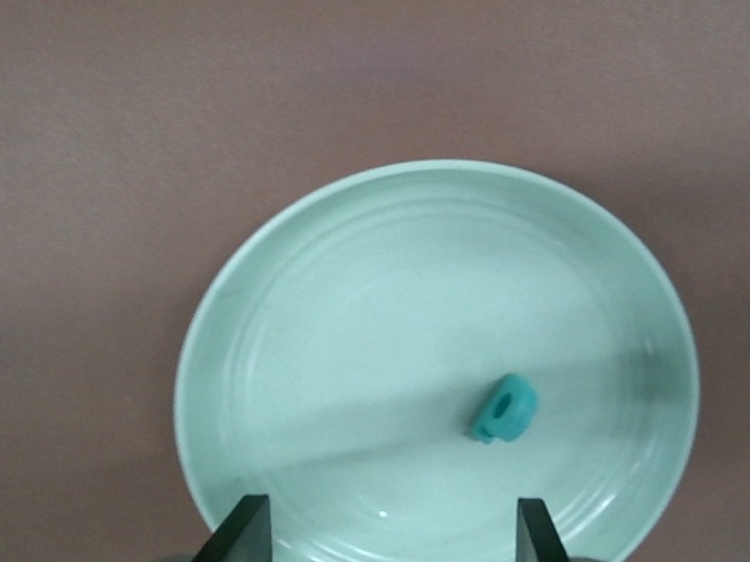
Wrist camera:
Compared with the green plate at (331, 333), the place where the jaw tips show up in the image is lower.
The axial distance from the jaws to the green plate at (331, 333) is 5.9 cm.
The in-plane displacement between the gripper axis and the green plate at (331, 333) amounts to 2.9 cm to the left and 4.8 cm up.
